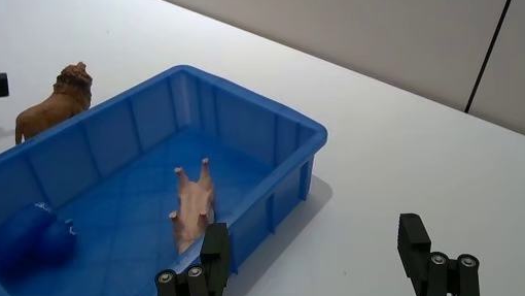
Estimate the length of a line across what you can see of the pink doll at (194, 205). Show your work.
True size ~ 3.0 cm
Edges: (177, 205), (214, 205)
Size in the image = 214 - 177 = 37 px
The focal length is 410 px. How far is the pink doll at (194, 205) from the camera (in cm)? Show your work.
Depth = focal length * true size / size in the image = 410 * 3.0 / 37 = 33.2 cm
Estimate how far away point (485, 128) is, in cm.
48.3
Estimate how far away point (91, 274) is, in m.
0.298
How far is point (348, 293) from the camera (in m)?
0.309
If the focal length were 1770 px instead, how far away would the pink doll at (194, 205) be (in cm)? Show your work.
Depth = focal length * true size / size in the image = 1770 * 3.0 / 37 = 143.5 cm
